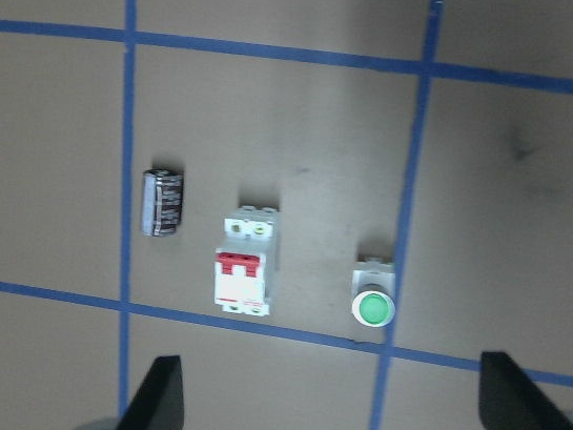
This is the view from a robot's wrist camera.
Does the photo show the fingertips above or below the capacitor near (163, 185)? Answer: In the photo, the fingertips are below the capacitor near (163, 185).
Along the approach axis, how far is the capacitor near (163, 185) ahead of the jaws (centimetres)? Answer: The forward distance from the fingertips along the gripper's pointing direction to the capacitor near (163, 185) is 25.9cm.
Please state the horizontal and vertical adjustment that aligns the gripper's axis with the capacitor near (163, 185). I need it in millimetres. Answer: The alignment correction needed for the capacitor near (163, 185) in the gripper's frame is 119mm to the left and 34mm up.
